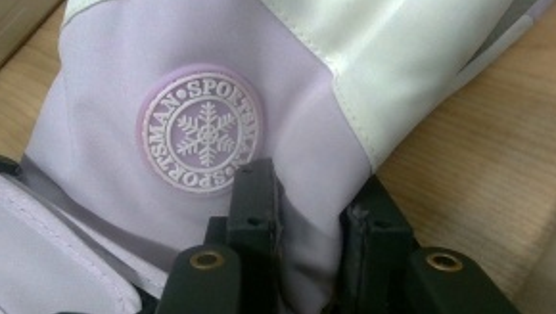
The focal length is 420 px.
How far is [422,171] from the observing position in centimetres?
13.5

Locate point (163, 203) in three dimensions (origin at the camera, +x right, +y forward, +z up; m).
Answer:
(-0.025, 0.091, -0.010)

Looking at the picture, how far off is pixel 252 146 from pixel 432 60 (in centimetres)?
4.6

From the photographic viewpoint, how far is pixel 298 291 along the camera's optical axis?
8.5 centimetres

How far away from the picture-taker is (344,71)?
0.284ft

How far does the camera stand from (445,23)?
94 millimetres

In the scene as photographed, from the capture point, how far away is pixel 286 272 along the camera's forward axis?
85 millimetres

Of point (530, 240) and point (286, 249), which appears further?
point (530, 240)

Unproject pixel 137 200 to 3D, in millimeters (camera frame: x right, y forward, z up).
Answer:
(-31, 91, -10)

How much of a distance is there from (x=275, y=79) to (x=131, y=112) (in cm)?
3.1

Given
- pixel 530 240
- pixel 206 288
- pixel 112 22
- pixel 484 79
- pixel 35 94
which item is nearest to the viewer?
pixel 206 288

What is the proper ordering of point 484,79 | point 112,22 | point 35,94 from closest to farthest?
point 112,22, point 484,79, point 35,94

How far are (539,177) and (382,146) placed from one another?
67mm

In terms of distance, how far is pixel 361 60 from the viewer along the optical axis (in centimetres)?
9.8

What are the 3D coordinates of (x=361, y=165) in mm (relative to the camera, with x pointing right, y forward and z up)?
(17, 85, -2)

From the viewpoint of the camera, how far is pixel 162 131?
0.087 metres

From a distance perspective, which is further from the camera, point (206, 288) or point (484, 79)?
point (484, 79)

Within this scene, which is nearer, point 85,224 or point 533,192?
point 85,224

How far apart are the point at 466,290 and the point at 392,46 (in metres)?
0.057

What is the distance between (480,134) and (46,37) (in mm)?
223

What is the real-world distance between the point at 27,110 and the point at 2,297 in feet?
0.510

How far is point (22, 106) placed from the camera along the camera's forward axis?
210 mm

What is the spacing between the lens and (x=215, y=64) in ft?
0.278
